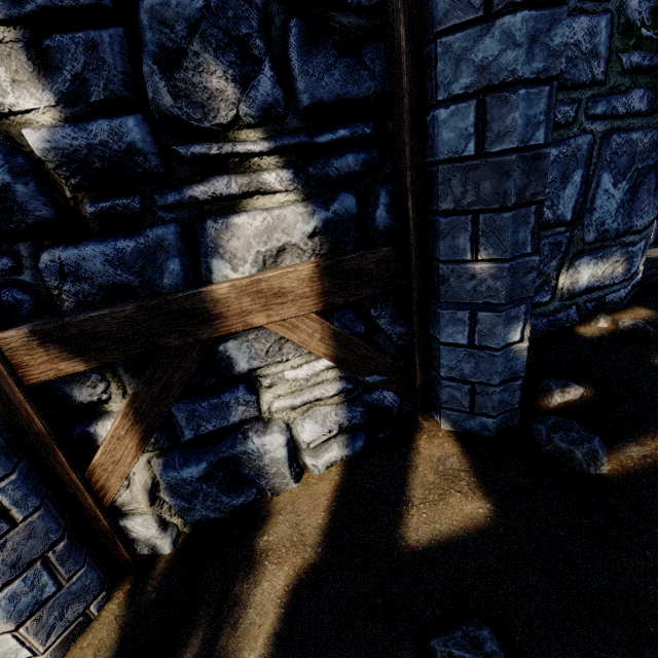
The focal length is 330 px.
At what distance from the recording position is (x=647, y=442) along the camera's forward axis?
5.98ft

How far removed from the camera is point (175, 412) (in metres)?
1.94

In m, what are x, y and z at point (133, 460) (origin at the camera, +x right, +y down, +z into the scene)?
(-1.13, 0.76, 1.91)

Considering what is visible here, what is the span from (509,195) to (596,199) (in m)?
1.50

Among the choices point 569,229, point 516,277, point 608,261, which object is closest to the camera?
point 516,277

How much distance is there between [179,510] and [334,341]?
1.45 meters

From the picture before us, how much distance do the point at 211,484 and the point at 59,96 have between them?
2.12 m

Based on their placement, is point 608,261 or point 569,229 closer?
point 569,229

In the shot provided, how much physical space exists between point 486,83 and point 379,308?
1195mm

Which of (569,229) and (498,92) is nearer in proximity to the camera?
(498,92)

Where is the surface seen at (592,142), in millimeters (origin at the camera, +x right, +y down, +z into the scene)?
(1794, -1270, 2238)

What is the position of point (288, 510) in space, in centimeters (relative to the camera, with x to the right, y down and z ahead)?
(-26, 118, 213)

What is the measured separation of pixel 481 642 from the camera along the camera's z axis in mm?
1333

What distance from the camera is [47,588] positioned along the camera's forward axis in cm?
171

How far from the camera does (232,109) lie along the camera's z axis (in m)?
1.56

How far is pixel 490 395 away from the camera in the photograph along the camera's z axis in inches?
79.1

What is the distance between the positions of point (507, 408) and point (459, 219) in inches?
48.8

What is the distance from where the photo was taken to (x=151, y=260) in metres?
1.67

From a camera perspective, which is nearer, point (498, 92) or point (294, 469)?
point (498, 92)

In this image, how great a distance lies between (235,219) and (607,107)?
253 centimetres

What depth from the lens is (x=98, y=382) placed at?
1.80 metres

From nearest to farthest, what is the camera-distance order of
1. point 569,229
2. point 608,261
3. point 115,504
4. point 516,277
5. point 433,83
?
point 433,83, point 516,277, point 115,504, point 569,229, point 608,261

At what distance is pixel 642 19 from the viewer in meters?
2.02
